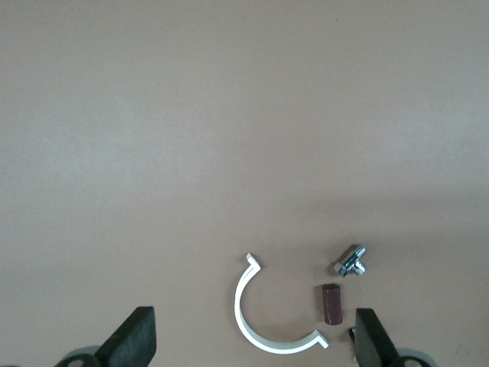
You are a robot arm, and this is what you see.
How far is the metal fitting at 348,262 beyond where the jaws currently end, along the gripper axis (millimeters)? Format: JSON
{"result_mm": 383}
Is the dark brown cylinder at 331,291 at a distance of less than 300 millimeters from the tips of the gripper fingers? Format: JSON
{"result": false}
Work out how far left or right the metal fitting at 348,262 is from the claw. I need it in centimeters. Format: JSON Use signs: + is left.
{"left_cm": -12.7}
